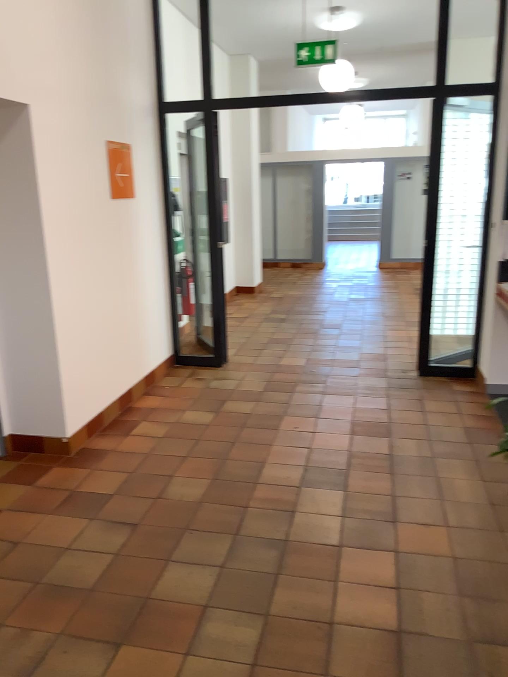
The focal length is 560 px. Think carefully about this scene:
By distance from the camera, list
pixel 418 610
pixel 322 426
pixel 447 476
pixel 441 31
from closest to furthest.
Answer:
pixel 418 610, pixel 447 476, pixel 322 426, pixel 441 31

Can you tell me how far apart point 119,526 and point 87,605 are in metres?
0.55

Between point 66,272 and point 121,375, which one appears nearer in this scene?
point 66,272

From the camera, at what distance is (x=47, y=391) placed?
11.6ft

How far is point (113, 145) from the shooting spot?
4.09 m

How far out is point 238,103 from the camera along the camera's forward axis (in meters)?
4.78

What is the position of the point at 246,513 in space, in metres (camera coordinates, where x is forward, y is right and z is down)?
(2.89, -0.04, 0.94)

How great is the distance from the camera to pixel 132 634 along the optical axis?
83.1 inches

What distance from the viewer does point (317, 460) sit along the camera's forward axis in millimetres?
3428

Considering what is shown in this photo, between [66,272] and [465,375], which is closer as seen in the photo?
[66,272]

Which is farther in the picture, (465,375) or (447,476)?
(465,375)

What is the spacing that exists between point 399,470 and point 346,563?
36.7 inches

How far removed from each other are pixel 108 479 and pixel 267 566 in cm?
121

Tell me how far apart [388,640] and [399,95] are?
154 inches

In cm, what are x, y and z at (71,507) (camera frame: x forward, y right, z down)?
(297, -96, 94)

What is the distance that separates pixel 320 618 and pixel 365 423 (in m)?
1.91

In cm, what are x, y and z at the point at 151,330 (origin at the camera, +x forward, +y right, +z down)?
(488, -89, 0)

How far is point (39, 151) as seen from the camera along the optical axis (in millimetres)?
3189

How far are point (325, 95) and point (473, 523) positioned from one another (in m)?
3.51

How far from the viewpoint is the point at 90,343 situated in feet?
12.6

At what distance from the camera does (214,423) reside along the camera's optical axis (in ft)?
13.2

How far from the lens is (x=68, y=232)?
351cm

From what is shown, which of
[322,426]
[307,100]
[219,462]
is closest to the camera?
[219,462]
